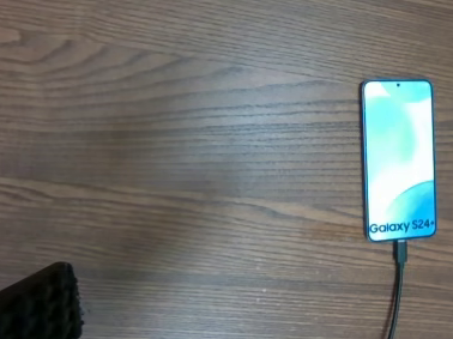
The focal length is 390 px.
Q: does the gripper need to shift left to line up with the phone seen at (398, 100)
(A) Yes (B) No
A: B
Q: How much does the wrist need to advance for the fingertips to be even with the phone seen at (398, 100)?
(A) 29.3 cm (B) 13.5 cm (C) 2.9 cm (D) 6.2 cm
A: A
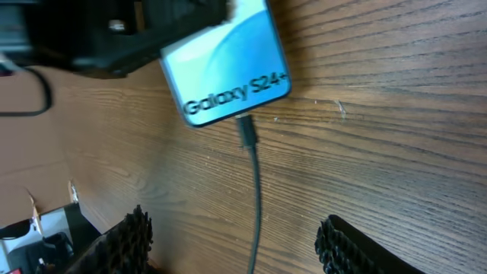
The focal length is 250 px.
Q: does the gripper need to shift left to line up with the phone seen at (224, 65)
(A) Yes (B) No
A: A
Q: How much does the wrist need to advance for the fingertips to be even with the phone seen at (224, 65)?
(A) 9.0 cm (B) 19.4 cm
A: A
